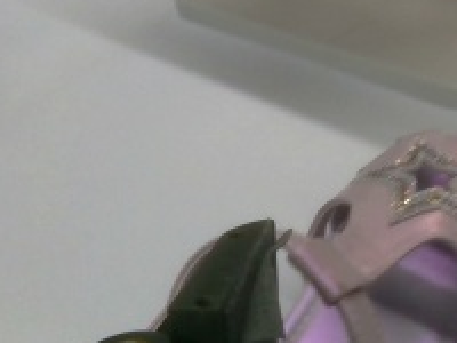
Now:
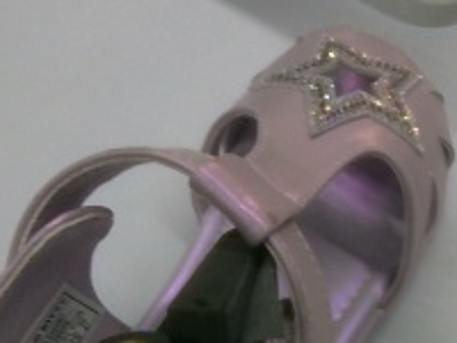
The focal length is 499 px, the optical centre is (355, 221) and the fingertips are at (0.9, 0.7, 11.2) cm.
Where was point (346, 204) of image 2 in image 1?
[419, 282]
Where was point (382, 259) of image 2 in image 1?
[452, 330]
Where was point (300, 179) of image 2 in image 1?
[374, 258]
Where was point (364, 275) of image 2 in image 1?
[433, 342]
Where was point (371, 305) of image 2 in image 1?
out of view
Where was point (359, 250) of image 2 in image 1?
[432, 322]
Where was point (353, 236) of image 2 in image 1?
[425, 310]
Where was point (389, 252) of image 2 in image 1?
out of view
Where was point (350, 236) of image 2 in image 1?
[423, 310]
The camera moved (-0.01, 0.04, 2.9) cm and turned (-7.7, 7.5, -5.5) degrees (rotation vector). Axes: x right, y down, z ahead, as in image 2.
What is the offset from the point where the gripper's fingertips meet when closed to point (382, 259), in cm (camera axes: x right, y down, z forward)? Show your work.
Same point in image 1: (452, 330)
Lens distortion: small
Without the rotation = (452, 330) rotated by (7.7, -7.5, 5.5) degrees = (377, 266)
Shift in y = 266 − 259 = 7 px, too small to triangulate
Depth ≈ 15.0 cm
Right of the camera = (x − centre x) × depth ÷ focal length = (382 − 355) × 15.0 ÷ 499 = 0.8 cm
Down from the camera = (y − centre y) × depth ÷ focal length = (259 − 221) × 15.0 ÷ 499 = 1.1 cm
Offset = (right, down, depth) − fingertips = (0.8, 1.1, 15.0) − (0.9, 0.7, 11.2) = (-0.1, 0.4, 3.8) cm
Between the fingers? no
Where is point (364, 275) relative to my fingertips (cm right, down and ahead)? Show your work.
Same point in image 1: (433, 342)
Lens distortion: small
Without the rotation = (433, 342) rotated by (7.7, -7.5, 5.5) degrees = (358, 276)
Shift in x = 358 − 364 = -6 px, too small to triangulate
Depth ≈ 15.1 cm
Right of the camera = (x − centre x) × depth ÷ focal length = (364 − 355) × 15.1 ÷ 499 = 0.3 cm
Down from the camera = (y − centre y) × depth ÷ focal length = (275 − 221) × 15.1 ÷ 499 = 1.6 cm
Offset = (right, down, depth) − fingertips = (0.3, 1.6, 15.1) − (0.9, 0.7, 11.2) = (-0.6, 0.9, 3.9) cm
Between the fingers? no
